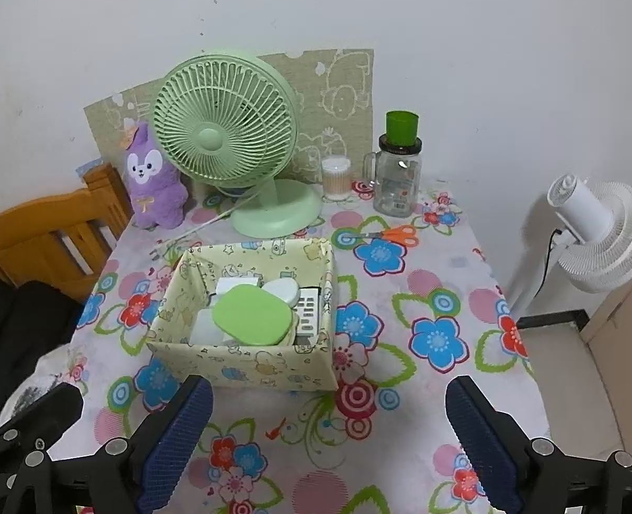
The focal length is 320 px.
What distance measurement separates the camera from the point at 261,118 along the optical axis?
36.5 centimetres

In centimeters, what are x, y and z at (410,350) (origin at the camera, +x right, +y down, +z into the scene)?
(11.7, 11.5, 37.5)

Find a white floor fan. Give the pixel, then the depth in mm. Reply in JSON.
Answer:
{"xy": [603, 238], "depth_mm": 503}

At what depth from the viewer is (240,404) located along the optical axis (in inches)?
13.52

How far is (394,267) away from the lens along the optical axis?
478 mm

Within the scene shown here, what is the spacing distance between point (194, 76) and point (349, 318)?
14.74 inches

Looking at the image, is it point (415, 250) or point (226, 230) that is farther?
point (226, 230)

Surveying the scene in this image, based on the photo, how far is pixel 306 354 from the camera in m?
0.282

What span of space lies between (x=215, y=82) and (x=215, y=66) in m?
0.022

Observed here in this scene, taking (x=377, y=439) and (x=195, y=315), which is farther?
(x=195, y=315)

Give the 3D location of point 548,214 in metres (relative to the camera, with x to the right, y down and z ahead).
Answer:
(0.640, -0.137, 0.723)

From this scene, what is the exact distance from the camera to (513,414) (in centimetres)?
29.4

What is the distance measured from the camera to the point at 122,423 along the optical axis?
1.066 ft

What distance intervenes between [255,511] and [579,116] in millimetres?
959

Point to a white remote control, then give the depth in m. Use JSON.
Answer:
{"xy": [308, 312], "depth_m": 0.398}

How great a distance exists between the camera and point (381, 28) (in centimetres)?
45.8

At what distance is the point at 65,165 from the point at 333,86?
64.4 centimetres

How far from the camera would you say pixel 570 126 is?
21.37 inches

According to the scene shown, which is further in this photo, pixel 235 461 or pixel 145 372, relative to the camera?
pixel 145 372
